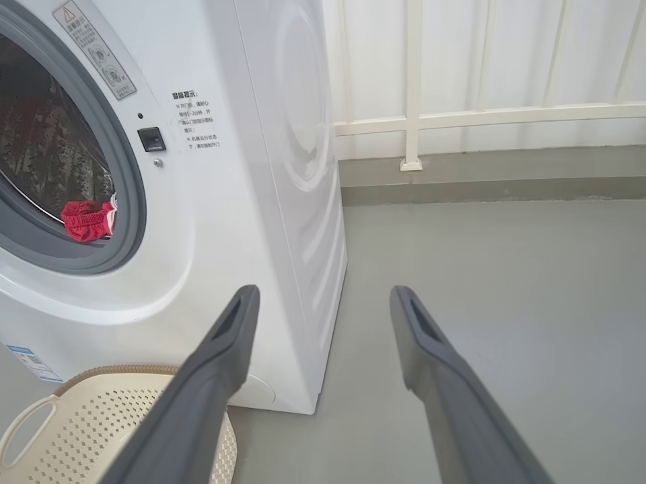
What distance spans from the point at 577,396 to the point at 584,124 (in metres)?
0.900

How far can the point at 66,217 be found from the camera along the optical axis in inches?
17.57

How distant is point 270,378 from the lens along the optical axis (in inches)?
17.62

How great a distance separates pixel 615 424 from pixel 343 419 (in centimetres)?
38.0

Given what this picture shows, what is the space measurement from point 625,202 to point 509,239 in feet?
1.276

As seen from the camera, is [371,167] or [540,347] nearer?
[540,347]

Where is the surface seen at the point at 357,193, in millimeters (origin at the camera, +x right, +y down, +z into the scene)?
(108, -146, 1021)

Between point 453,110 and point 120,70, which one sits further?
point 453,110

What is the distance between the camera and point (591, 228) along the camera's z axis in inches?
32.32

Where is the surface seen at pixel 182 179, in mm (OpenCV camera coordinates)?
(-129, -57, 299)

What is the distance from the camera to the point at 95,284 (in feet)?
1.409

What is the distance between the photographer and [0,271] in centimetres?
44.5

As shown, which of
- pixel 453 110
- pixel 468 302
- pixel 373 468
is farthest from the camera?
pixel 453 110

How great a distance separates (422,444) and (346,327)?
0.244 metres

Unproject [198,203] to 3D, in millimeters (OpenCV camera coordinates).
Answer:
(-115, -35, 300)

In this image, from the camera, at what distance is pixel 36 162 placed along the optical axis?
0.494 meters

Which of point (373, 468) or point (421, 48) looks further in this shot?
point (421, 48)

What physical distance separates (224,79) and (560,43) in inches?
40.24

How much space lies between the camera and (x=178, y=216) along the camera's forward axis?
0.335 metres

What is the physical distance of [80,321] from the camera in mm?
452

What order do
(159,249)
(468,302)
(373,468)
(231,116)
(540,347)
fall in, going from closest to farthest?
(231,116), (159,249), (373,468), (540,347), (468,302)

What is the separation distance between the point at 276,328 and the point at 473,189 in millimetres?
798

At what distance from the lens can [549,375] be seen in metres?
0.521
